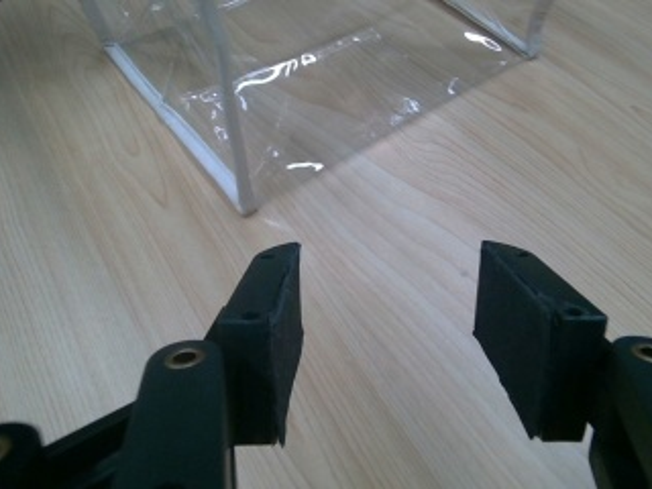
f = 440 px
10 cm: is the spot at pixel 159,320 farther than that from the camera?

Yes.

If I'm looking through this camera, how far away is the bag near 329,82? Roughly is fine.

It's about 31 cm away.

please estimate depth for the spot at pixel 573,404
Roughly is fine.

The depth is 7 cm.

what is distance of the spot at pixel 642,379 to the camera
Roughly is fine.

Maybe 6 cm.

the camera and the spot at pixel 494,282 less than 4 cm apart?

No.

